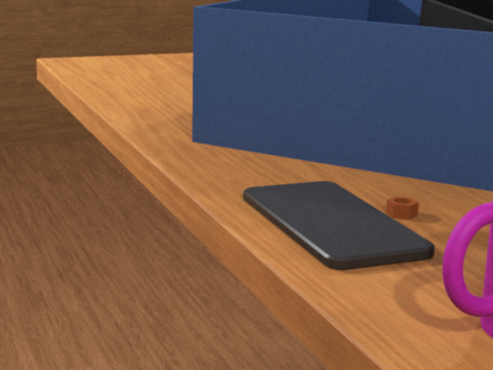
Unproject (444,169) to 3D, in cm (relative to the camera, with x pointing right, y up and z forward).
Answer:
(15.5, 1.2, 76.0)

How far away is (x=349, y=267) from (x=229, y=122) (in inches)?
11.75

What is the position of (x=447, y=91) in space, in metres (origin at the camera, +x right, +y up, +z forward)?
(0.154, 0.072, 0.744)

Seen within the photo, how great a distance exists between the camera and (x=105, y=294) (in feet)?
8.170

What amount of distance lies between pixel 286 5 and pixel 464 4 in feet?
0.575

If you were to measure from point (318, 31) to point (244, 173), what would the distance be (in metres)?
0.130

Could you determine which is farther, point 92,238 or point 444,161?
point 92,238

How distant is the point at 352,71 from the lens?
77.9cm

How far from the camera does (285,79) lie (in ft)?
2.659

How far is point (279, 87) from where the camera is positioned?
2.674 ft

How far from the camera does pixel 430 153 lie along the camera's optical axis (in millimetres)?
763

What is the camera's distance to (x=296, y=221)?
63.8cm

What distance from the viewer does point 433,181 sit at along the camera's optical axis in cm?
76.7

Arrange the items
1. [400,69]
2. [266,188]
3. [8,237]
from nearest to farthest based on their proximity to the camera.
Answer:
[266,188]
[400,69]
[8,237]

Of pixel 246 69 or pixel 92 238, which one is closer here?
pixel 246 69

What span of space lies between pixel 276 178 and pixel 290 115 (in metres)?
0.075

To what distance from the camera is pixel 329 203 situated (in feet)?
2.228

